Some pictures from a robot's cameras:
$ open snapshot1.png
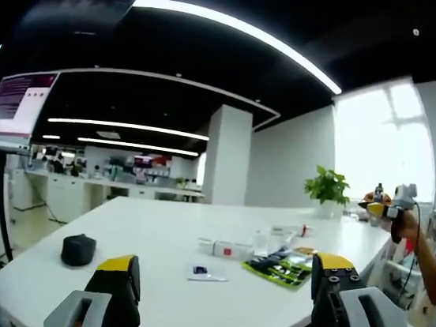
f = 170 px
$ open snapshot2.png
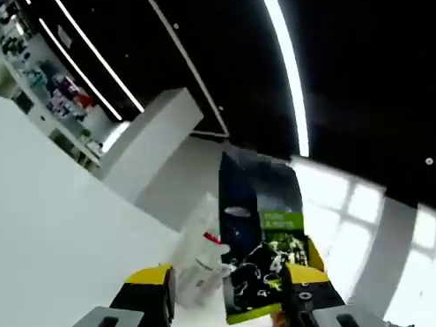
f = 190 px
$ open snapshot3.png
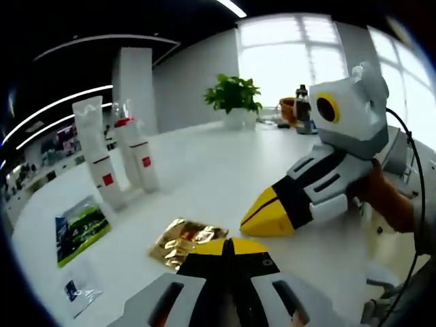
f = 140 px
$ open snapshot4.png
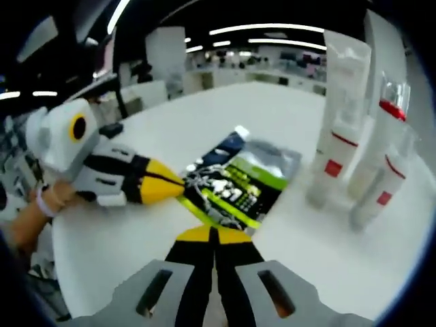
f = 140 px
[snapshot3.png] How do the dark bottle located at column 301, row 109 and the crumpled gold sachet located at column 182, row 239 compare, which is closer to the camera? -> The crumpled gold sachet sits closer.
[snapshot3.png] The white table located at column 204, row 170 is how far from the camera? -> 11.5 inches, roughly.
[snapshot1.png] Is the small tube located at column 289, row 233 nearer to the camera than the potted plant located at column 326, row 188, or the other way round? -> The nearer one is the small tube.
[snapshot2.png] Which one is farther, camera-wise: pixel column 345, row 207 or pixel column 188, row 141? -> Pixel column 188, row 141, it's more distant.
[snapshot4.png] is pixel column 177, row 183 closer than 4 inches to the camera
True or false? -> False
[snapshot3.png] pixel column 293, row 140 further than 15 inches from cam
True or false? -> True
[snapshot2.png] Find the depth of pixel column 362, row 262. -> About 61.6 inches.
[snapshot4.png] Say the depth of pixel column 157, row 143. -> Looks like 10.6 inches.
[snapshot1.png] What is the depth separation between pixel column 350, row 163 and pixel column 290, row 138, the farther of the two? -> About 54.5 inches.
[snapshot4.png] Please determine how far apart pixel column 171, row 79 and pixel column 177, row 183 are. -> Just about 167.7 inches.
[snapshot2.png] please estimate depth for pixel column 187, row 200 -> I'd estimate 125.7 inches.
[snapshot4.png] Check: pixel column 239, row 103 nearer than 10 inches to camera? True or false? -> False
